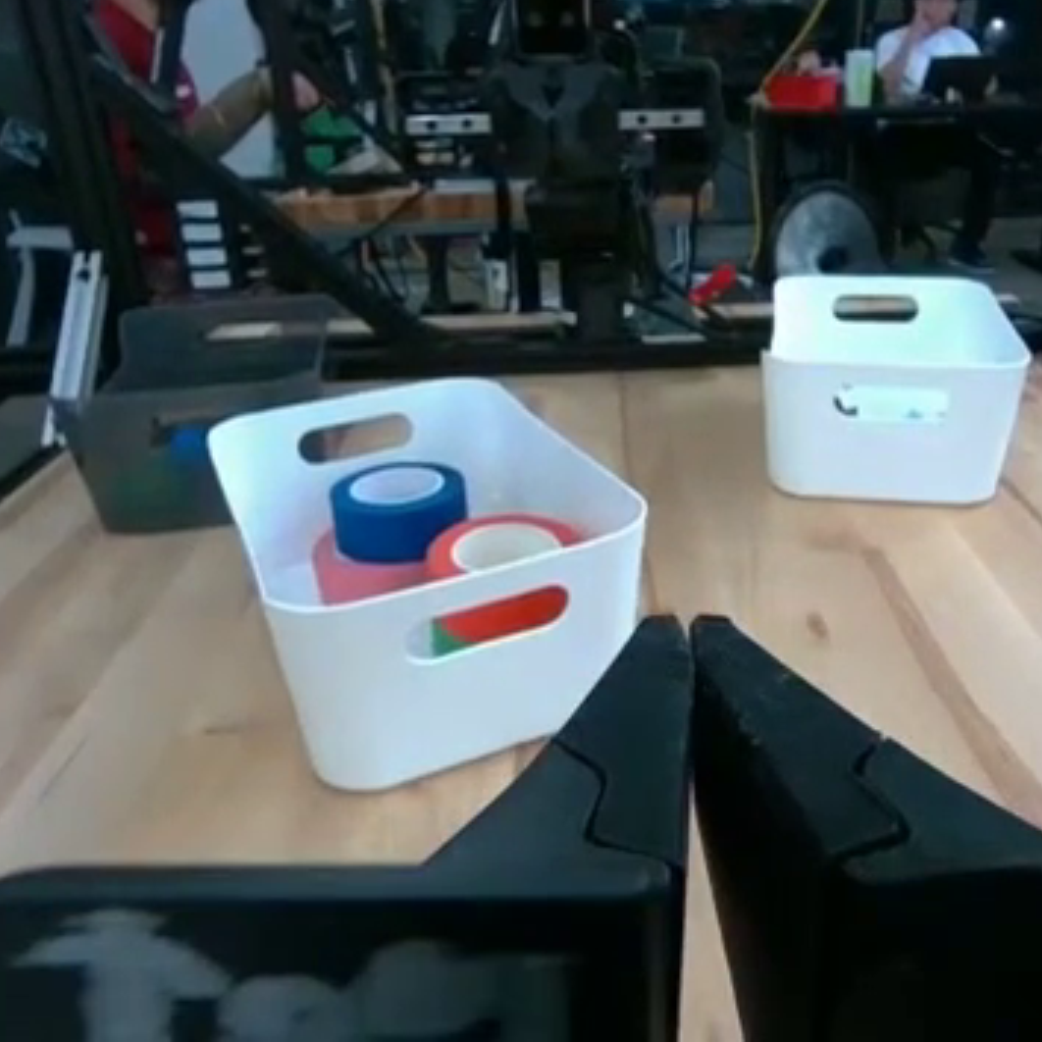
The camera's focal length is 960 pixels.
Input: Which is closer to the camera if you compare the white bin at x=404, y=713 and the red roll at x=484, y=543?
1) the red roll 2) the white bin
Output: 2)
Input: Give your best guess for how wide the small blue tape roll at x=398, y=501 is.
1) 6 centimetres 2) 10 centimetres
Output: 1)
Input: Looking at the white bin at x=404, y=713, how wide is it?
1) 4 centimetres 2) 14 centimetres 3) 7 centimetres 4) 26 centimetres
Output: 2)
